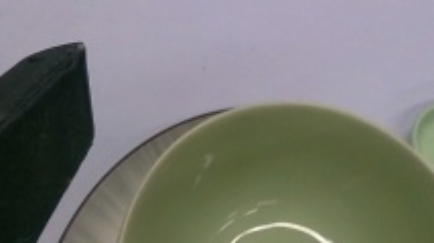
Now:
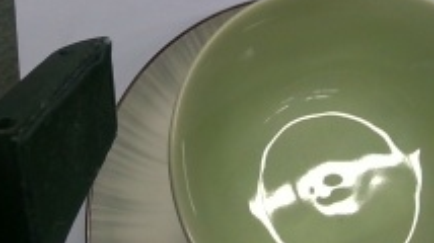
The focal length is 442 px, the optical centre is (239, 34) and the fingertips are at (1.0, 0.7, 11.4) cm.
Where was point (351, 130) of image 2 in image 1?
[299, 242]
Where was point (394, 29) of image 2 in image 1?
[333, 144]
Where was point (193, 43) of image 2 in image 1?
[149, 155]
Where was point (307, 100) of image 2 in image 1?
[256, 211]
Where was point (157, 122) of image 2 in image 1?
[108, 235]
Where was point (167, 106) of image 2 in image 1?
[119, 217]
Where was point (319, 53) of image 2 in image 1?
[266, 166]
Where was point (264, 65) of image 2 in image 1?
[216, 177]
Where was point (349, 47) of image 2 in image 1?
[293, 160]
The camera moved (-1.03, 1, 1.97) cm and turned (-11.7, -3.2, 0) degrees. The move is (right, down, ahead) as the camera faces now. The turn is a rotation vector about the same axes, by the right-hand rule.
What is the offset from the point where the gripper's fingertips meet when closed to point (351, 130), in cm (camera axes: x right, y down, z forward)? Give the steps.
In image 1: (299, 242)
Lens distortion: small
Corrected for the turn = (299, 242) rotated by (11.7, 3.2, 0) degrees = (319, 141)
Disparity in x = 319 − 351 = -32 px
Pixels from centre = 319 − 239 = 80 px
Depth = (focal length × move right − pixels from centre × move ahead) / disparity = (442 × (-1.03) − 80 × 1.97) / (-32) = (-455.26 − 157.6) / (-32) = -612.86 / (-32) = 19.2 cm
Right of the camera = (x − centre x) × depth / focal length = (351 − 239) × 19.2 / 442 = 4.9 cm
Down from the camera = (y − centre y) × depth / focal length = (130 − 34) × 19.2 / 442 = 4.2 cm
From the fingertips = (right, down, depth) − fingertips = (4.9, 4.2, 19.2) − (1.0, 0.7, 11.4) = (3.9, 3.5, 7.8) cm
Would the fingertips close on that exact spot? no
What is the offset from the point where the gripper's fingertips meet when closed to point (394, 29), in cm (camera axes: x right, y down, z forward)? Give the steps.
In image 1: (333, 144)
Lens distortion: small
Corrected for the turn = (333, 144) rotated by (11.7, 3.2, 0) degrees = (356, 52)
Disparity in x = 356 − 394 = -38 px
Pixels from centre = 356 − 239 = 117 px
Depth = (focal length × move right − pixels from centre × move ahead) / disparity = (442 × (-1.03) − 117 × 1.97) / (-38) = (-455.26 − 230.49) / (-38) = -685.75 / (-38) = 18.0 cm
Right of the camera = (x − centre x) × depth / focal length = (394 − 239) × 18.0 / 442 = 6.3 cm
Down from the camera = (y − centre y) × depth / focal length = (29 − 34) × 18.0 / 442 = -0.2 cm
From the fingertips = (right, down, depth) − fingertips = (6.3, -0.2, 18.0) − (1.0, 0.7, 11.4) = (5.3, -0.9, 6.6) cm
Would the fingertips close on that exact spot? no
